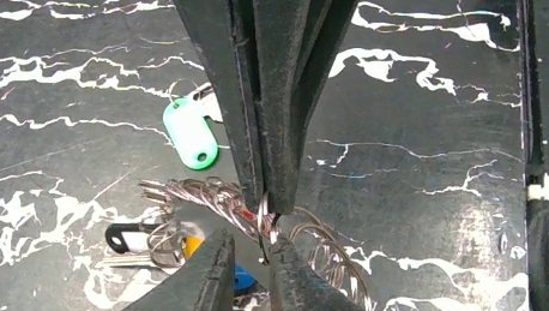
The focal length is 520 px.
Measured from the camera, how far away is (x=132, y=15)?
357 millimetres

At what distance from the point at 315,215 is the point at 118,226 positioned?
4.18 inches

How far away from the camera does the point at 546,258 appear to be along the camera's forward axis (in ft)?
0.815

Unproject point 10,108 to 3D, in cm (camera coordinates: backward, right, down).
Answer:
(-33.0, -17.1, -3.0)

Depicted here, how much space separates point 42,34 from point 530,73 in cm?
31.4

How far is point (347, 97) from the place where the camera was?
0.301 metres

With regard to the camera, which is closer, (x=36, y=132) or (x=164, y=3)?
(x=36, y=132)

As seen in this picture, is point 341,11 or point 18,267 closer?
point 341,11

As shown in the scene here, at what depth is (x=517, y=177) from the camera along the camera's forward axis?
0.265m

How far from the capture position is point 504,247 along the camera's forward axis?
24.8 centimetres

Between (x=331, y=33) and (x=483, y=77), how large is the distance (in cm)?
16.7

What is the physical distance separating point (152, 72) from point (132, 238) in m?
0.112

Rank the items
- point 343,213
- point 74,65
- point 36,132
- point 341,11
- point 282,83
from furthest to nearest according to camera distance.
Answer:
point 74,65, point 36,132, point 343,213, point 341,11, point 282,83

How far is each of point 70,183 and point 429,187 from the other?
20.0 centimetres

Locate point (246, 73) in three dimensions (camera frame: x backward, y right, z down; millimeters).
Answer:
(-129, -7, -20)

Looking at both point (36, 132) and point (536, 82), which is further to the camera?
point (36, 132)

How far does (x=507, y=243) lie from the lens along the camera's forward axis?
250 mm

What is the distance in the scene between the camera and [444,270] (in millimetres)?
247

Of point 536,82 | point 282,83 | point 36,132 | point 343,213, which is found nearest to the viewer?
point 282,83

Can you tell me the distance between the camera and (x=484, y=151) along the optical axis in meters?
0.275

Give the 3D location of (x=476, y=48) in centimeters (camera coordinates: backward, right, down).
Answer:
(-30.7, 11.7, -6.2)

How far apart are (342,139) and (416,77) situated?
5.9 centimetres

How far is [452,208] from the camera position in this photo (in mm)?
261
